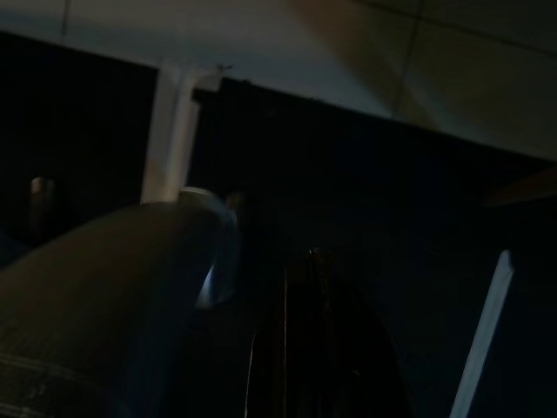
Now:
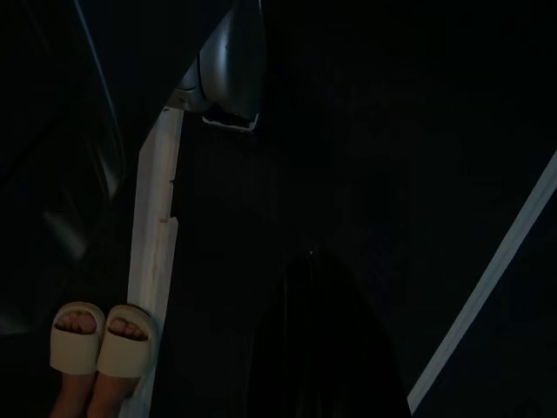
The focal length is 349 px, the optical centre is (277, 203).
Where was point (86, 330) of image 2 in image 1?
out of view
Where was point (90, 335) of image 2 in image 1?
out of view
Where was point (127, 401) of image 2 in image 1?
out of view
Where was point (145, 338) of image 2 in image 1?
out of view
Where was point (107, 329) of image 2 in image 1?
out of view
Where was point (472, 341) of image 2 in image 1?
out of view
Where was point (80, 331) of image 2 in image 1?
out of view
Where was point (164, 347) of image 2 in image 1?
out of view
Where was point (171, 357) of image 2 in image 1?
out of view
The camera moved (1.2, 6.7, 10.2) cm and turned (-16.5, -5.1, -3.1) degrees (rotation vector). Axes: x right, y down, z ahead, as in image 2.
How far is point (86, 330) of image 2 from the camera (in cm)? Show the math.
Match in image 1: out of view, so can't triangulate
Estimated depth ≈ 70.5 cm
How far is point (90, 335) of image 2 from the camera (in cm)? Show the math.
Match in image 1: out of view, so can't triangulate
Estimated depth ≈ 70.4 cm
